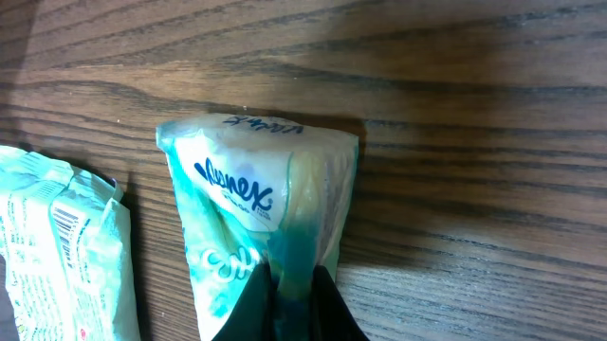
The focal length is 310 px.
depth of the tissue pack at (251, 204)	0.07m
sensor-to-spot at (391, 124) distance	0.08m
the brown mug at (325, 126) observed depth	not in frame
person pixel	person not found
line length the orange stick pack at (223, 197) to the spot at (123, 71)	orange stick pack not visible
